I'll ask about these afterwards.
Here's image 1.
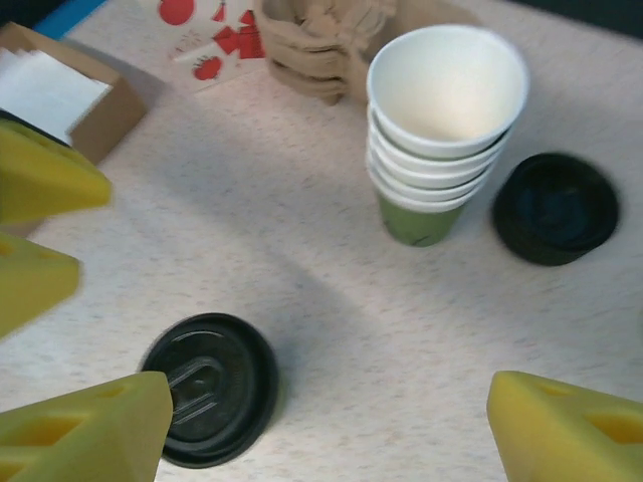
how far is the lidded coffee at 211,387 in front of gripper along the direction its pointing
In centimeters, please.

9.6 cm

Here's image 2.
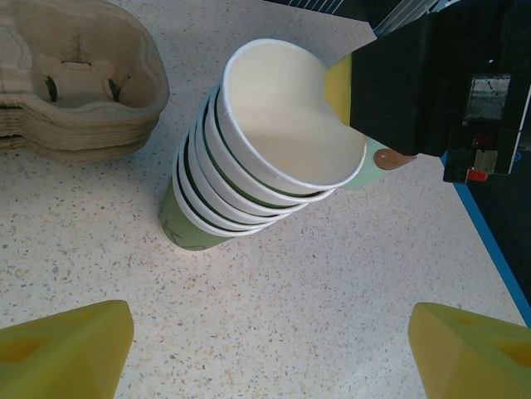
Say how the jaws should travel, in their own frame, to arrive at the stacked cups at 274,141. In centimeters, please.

right: 0.2 cm / up: 1.0 cm / forward: 13.9 cm

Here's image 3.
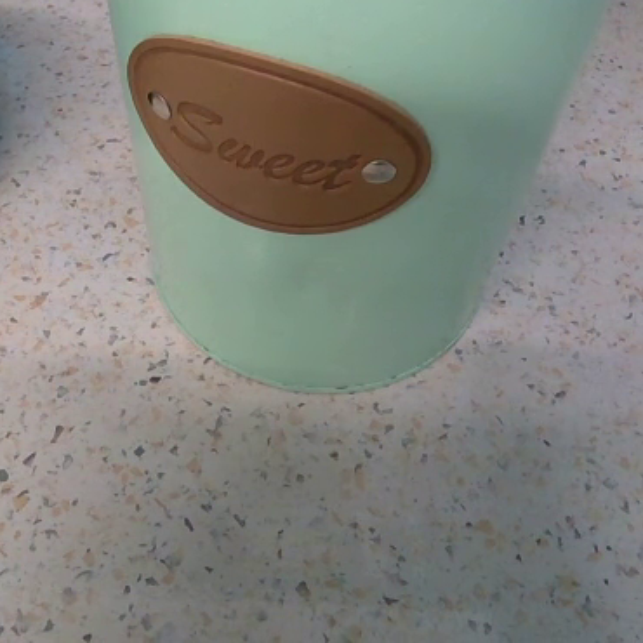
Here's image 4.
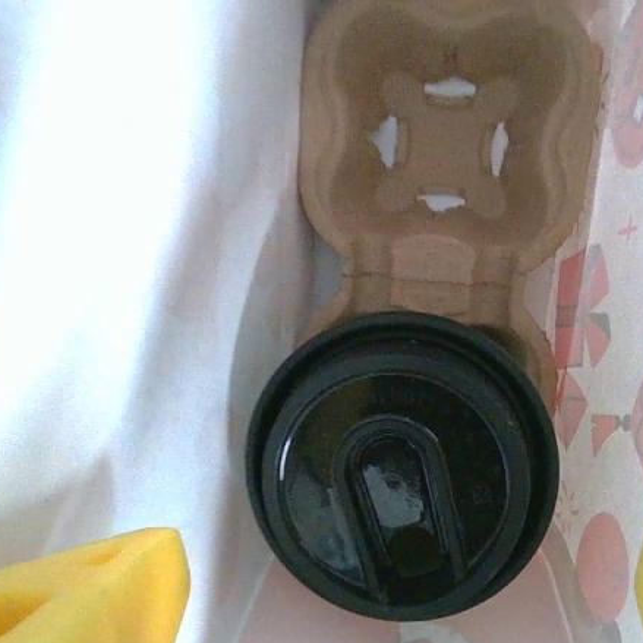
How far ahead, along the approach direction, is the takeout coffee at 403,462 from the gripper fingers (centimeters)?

5.3 cm

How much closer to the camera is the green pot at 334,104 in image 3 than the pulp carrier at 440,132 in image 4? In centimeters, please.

13.6 cm

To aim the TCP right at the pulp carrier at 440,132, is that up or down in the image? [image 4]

up

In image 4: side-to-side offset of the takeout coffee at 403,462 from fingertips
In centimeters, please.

left: 0.2 cm

